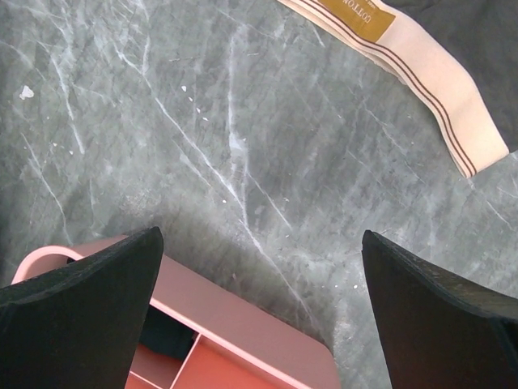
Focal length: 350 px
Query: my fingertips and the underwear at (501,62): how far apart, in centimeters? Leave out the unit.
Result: 23.1
